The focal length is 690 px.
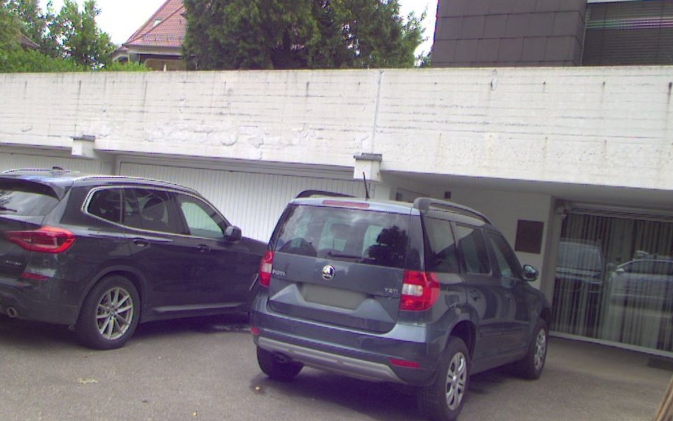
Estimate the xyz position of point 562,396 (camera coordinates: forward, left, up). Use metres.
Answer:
(6.96, -2.20, -1.76)

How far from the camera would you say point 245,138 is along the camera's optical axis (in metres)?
10.4

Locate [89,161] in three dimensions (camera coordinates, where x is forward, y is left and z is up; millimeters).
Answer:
(12619, 4620, 889)

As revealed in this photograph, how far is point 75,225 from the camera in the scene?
611cm

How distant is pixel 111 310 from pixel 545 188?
5.76m

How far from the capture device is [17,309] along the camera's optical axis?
5.79 meters

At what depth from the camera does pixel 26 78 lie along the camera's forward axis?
41.5 ft

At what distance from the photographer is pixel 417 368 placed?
197 inches

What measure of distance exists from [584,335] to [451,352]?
652cm

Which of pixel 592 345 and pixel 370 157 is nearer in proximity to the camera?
pixel 370 157

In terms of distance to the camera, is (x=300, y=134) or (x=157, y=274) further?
(x=300, y=134)

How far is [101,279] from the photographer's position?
625 centimetres

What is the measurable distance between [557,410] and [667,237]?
17.2 ft

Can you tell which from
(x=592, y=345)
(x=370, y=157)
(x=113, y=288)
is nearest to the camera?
(x=113, y=288)

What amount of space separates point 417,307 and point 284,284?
3.76ft

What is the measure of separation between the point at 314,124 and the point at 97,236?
4332 mm

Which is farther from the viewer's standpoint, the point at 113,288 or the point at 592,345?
the point at 592,345

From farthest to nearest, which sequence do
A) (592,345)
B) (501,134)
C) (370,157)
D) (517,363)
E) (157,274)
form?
(592,345), (370,157), (501,134), (517,363), (157,274)

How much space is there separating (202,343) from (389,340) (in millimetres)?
3031

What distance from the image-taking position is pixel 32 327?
706 centimetres

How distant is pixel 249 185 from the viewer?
1105 cm

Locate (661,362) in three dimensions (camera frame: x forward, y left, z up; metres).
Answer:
(9.82, -4.41, -2.01)

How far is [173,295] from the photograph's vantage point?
7277mm
